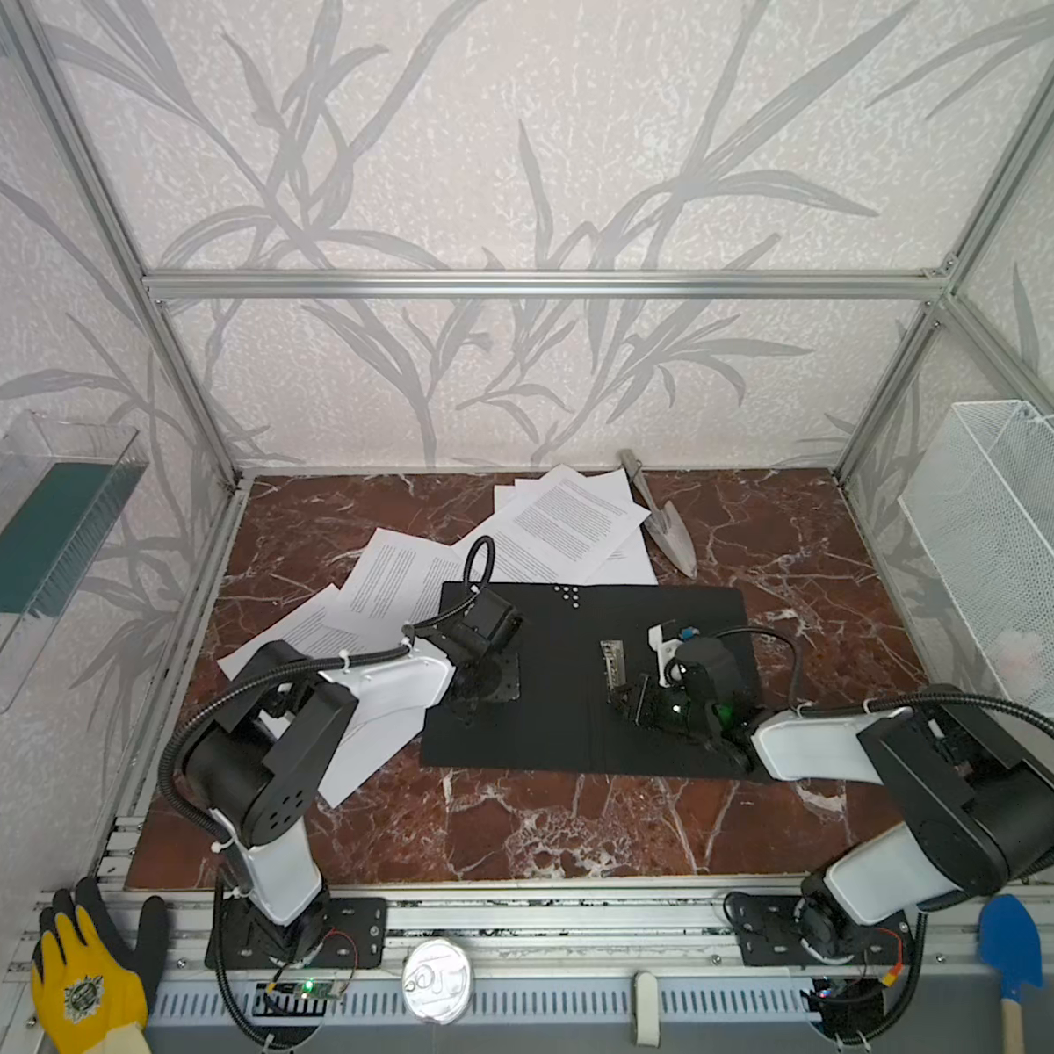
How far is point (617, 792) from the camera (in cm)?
86.2
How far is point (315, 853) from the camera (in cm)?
82.3
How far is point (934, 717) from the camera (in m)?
0.53
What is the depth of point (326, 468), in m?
1.27
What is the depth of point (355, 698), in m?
0.51
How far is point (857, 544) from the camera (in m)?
1.15
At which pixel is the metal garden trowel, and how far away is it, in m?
(663, 519), 1.161 m
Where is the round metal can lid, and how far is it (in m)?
(436, 977), 0.681 m
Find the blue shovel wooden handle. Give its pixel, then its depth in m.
(1008, 932), 0.766 m
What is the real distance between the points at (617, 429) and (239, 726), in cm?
89.7
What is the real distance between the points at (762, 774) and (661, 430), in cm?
70.3
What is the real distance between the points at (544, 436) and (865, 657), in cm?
65.3
